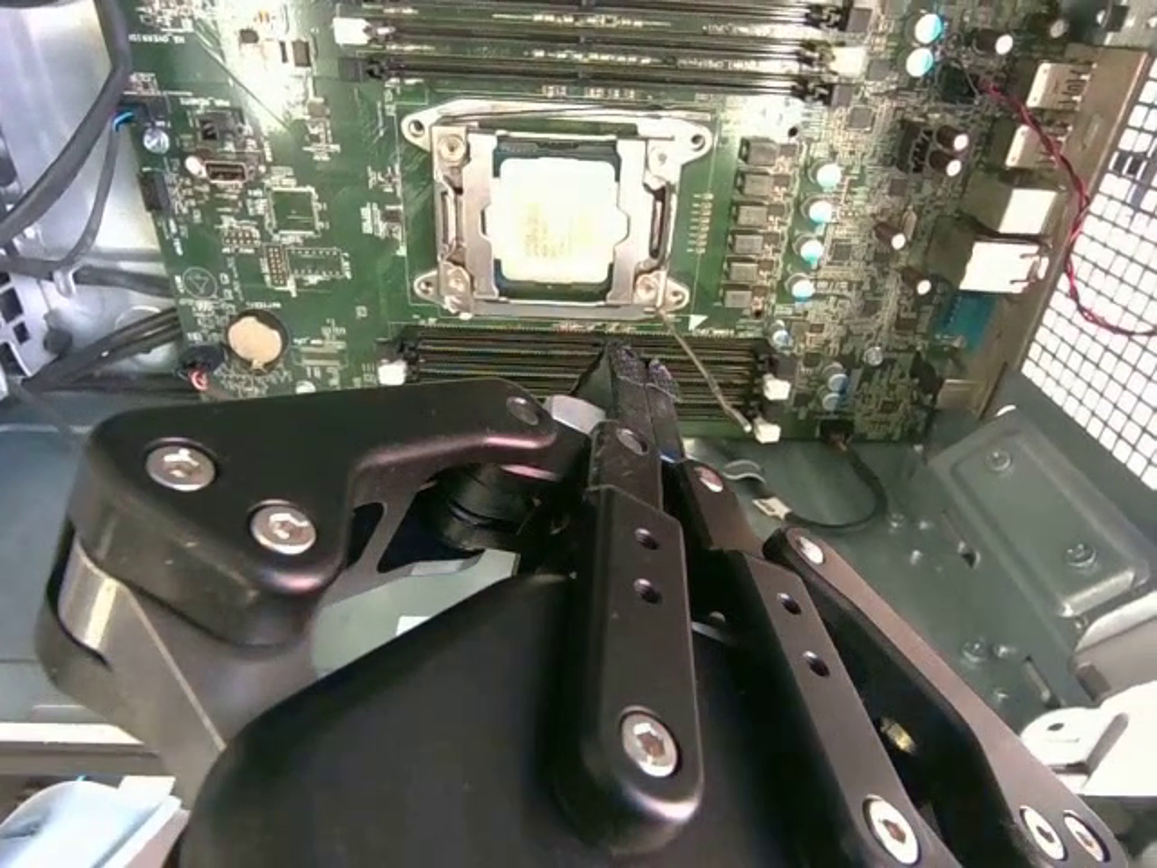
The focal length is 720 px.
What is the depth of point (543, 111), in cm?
23.3
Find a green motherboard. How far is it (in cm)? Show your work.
Location: (404, 190)
Endpoints: (156, 219), (973, 219)
Apparent size = 973 - 156 = 817 px
True size ≈ 28.8 cm
Distance = focal length × true size / apparent size = 720 × 28.8 / 817 = 25.4 cm
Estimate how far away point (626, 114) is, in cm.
23.5
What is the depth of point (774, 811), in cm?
6.9
